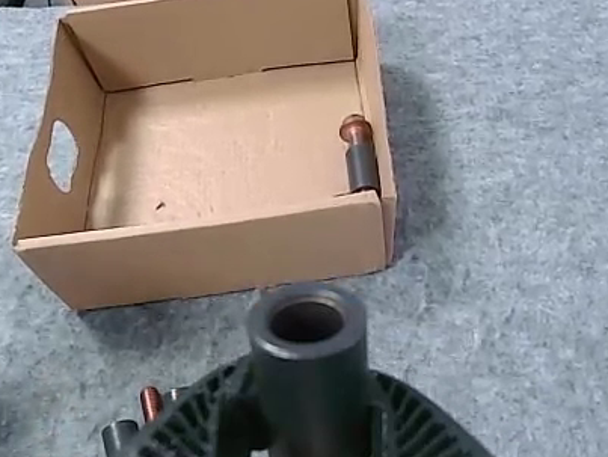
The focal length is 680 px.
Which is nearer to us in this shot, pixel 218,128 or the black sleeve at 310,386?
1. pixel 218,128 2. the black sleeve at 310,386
2
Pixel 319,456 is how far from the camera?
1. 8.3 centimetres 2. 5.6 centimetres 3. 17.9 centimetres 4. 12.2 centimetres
4
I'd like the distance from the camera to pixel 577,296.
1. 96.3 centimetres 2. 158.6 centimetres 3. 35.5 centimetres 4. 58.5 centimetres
3
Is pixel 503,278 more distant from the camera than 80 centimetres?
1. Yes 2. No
2
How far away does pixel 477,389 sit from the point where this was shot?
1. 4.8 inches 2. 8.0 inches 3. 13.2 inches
3
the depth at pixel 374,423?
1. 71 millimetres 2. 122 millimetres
2
